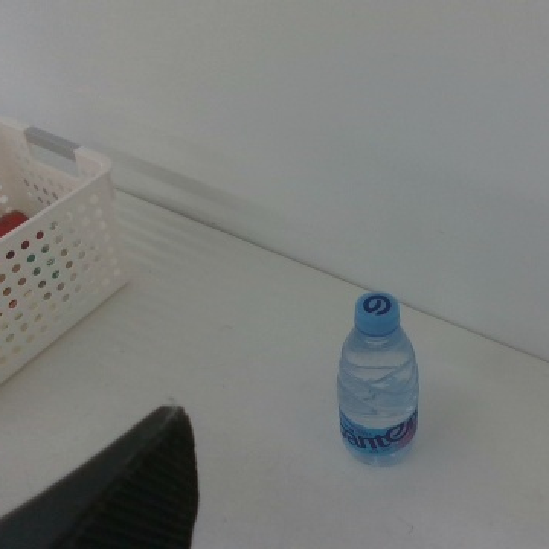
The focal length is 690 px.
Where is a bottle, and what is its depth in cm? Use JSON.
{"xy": [380, 380], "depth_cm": 50.4}
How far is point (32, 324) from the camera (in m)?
0.64
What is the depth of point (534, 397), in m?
0.64
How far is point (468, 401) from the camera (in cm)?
63.1
